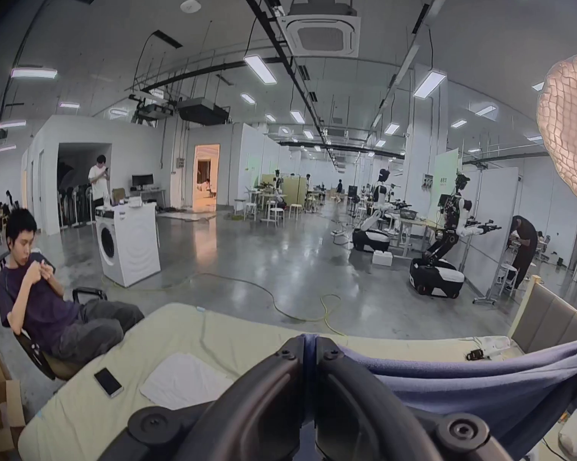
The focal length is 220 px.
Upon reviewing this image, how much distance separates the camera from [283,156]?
6.948 meters

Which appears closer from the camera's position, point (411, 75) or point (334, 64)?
point (411, 75)

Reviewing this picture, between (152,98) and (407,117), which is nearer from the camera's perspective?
(152,98)

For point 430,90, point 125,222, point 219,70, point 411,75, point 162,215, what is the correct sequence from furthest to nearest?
1. point 162,215
2. point 411,75
3. point 219,70
4. point 430,90
5. point 125,222

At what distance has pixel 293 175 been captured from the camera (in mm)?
6762

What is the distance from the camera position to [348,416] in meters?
0.054

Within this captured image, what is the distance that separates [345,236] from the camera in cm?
448.4

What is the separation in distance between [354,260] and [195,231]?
3229 mm

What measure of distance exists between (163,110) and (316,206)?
5832 millimetres

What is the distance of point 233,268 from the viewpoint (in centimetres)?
268.1

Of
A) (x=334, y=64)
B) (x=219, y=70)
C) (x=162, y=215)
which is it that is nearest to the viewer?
(x=219, y=70)

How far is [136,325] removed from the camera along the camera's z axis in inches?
31.22

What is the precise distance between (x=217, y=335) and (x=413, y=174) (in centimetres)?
564.7

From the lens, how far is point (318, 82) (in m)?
5.707

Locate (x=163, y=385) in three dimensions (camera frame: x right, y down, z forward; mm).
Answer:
(-413, 471, 490)

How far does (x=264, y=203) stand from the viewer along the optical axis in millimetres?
6113

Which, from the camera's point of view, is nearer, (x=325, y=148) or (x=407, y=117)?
(x=407, y=117)

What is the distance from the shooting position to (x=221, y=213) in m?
6.266

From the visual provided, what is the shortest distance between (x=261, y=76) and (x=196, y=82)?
315.3cm

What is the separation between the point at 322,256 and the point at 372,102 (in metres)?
5.709

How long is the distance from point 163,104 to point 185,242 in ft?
16.085

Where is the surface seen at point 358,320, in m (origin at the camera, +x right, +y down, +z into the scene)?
(0.608, 0.788, 1.702)

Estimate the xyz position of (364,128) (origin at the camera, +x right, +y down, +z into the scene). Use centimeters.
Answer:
(266.0, -380.6, 699.4)
